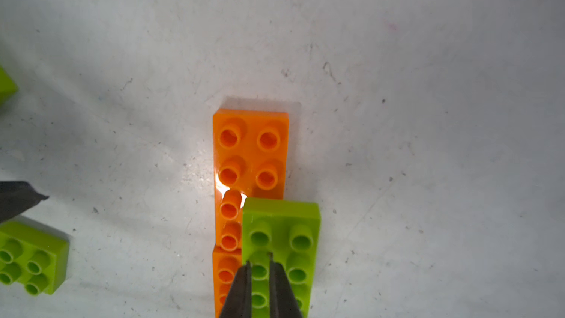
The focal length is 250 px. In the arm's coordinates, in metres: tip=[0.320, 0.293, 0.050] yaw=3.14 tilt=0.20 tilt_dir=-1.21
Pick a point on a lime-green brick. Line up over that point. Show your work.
Lime-green brick: at (297, 222)
Where the gripper would land: (265, 257)
Offset right in the picture ≈ 0.013 m
Offset up in the picture ≈ 0.015 m
Picture right, in the arm's axes = (cos(yaw), sin(yaw)) = (cos(3.14), sin(3.14)) = (-1.000, 0.002)
Picture up, in the arm's axes = (-sin(yaw), cos(yaw)) = (-0.002, -1.000)
Move = offset right × picture right + offset up × picture up = 0.013 × (-1.000, 0.002) + 0.015 × (-0.002, -1.000) = (-0.013, -0.015) m
Target = tip + move = (0.320, 0.293) + (-0.013, -0.015) = (0.307, 0.278) m
Distance to move = √((-0.013)² + (-0.015)²) = 0.01985 m
Lined up to begin with (within 0.02 m)? 0.01985 < 0.02, so yes
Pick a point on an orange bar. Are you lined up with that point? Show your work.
Orange bar: at (248, 152)
Where the gripper would land: (265, 257)
Offset right in the picture ≈ -0.008 m
Offset up in the picture ≈ 0.039 m
Picture right, in the arm's axes = (cos(yaw), sin(yaw)) = (cos(3.14), sin(3.14)) = (-1.000, 0.002)
Picture up, in the arm's axes = (-sin(yaw), cos(yaw)) = (-0.002, -1.000)
Move = offset right × picture right + offset up × picture up = -0.008 × (-1.000, 0.002) + 0.039 × (-0.002, -1.000) = (0.008, -0.039) m
Target = tip + move = (0.320, 0.293) + (0.008, -0.039) = (0.328, 0.254) m
Distance to move = √(0.008² + (-0.039)²) = 0.040 m
Lined up (within 0.02 m)? 0.040 ≥ 0.02, so no
